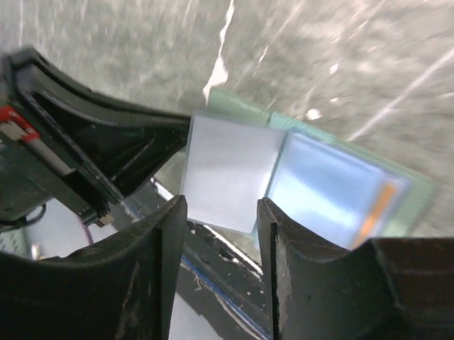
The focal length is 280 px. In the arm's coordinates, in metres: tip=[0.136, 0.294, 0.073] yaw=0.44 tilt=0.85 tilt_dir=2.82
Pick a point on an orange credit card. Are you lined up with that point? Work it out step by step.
Orange credit card: at (379, 205)
Where the gripper would land if lowered vertically: (282, 170)
Error right in the image ≈ 0.063 m
Error up in the image ≈ -0.010 m
Image right, in the arm's axes = (cos(yaw), sin(yaw)) = (cos(0.44), sin(0.44)) = (0.905, 0.426)
Image up, in the arm's axes = (-sin(yaw), cos(yaw)) = (-0.426, 0.905)
Move = error right · image right + error up · image up = 0.063 · (0.905, 0.426) + (-0.010) · (-0.426, 0.905) = (0.061, 0.018) m
Target = tip + move = (0.136, 0.294) + (0.061, 0.018) = (0.197, 0.312) m
Length of the move = √(0.061² + 0.018²) = 0.064 m
Lined up (within 0.02 m)? 0.064 ≥ 0.02, so no
